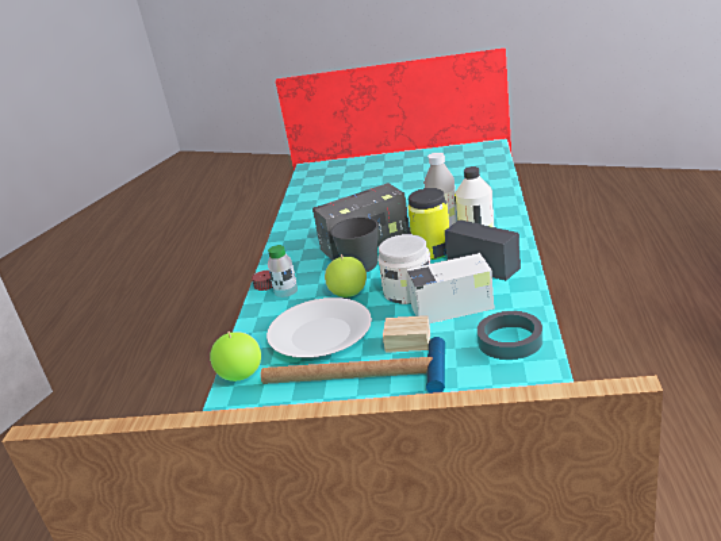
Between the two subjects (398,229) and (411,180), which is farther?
(411,180)

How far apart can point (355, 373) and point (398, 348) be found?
0.306 feet

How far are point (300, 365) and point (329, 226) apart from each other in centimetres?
37.7

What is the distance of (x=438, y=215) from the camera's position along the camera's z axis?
1.396 meters

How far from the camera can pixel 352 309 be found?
1.301 m

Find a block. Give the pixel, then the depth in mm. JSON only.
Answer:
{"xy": [486, 244], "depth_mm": 1322}

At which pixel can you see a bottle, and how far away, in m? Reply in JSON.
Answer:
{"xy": [474, 199], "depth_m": 1.413}

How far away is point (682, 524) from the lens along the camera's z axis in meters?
1.720

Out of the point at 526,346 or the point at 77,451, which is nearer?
the point at 77,451

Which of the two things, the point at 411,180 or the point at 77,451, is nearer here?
the point at 77,451

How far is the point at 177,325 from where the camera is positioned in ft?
9.409

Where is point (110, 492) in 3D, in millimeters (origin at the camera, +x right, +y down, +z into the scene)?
(-232, 206, 699)

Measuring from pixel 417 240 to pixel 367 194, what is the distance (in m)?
0.249

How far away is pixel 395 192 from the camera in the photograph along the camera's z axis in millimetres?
1506

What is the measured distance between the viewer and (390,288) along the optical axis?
4.286ft

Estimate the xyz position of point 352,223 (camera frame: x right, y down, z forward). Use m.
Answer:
(-0.015, -0.090, 1.466)

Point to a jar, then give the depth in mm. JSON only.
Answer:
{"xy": [399, 263], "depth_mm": 1273}

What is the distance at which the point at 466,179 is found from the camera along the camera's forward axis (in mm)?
1424

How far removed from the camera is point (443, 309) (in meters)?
1.242

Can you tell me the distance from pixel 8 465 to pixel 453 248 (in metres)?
1.657
